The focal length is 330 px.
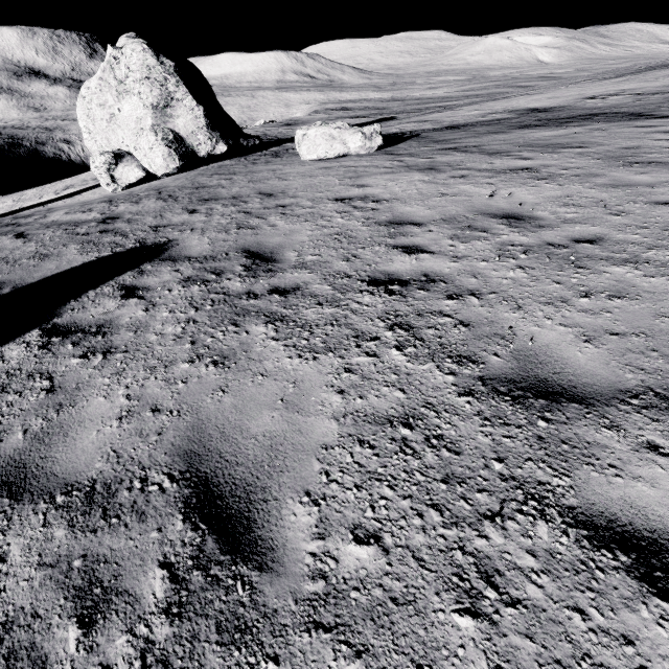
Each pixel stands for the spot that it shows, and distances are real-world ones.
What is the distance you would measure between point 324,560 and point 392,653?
499 mm

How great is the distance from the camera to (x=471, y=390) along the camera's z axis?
2689 mm

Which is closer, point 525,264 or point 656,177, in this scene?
point 525,264

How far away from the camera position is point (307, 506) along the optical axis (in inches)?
82.5

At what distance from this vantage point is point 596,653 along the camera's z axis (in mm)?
1443

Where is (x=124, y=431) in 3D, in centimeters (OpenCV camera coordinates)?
(-172, 79, 274)

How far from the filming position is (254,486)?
224 centimetres

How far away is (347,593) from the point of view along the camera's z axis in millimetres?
1717

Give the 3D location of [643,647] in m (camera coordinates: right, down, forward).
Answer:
(1.33, 1.35, 1.44)

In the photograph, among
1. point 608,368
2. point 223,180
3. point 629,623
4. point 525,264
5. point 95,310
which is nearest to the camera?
point 629,623

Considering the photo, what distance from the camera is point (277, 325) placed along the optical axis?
3.77m

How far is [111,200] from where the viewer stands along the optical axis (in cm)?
1150

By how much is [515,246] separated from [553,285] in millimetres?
1129

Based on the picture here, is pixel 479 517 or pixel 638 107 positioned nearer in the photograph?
pixel 479 517

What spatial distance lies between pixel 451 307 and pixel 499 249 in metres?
1.66

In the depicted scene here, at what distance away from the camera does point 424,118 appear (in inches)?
865

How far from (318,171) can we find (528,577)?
1097 cm

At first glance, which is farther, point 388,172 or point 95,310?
point 388,172

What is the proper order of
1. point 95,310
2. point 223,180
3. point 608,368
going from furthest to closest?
point 223,180
point 95,310
point 608,368

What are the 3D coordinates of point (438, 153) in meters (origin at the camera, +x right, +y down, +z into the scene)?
(3.26, -5.69, 10.50)

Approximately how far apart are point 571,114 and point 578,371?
15.6 m

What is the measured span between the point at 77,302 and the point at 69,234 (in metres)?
4.25

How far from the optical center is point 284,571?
1.83m
